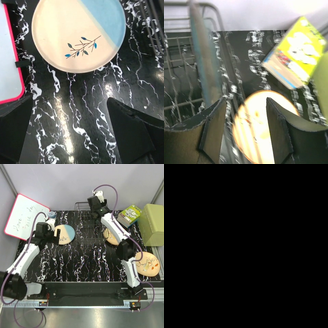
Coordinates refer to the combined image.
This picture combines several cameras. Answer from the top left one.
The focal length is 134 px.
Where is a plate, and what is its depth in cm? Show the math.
Position in the image: (78, 34)
Opposite edges: (32, 36), (124, 36)
Span in pixels = 124 − 32 = 92 px
Physical span ≈ 20.5 cm
Depth = focal length × physical span / span in pixels = 134 × 20.5 / 92 = 29.9 cm
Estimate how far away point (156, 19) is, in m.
0.30
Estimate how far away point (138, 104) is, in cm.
30.0
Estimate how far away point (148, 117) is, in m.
0.09
